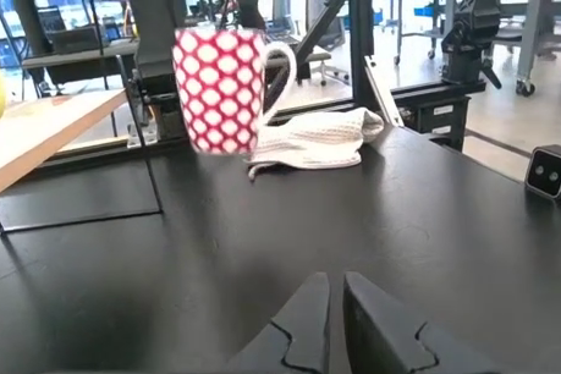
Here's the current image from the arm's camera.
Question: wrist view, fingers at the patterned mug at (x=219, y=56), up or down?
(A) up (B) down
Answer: (A) up

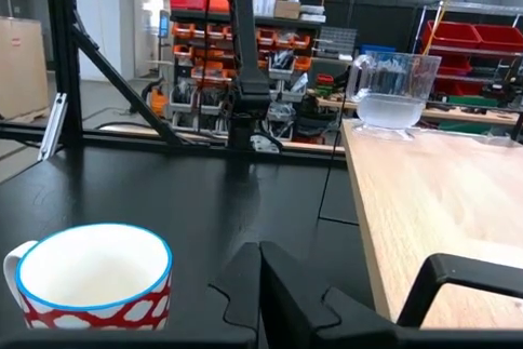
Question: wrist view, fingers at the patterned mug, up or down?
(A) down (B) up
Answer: (A) down

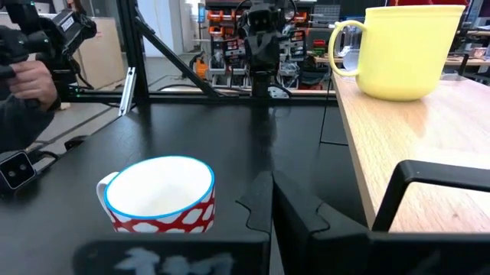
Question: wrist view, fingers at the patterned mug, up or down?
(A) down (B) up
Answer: (A) down

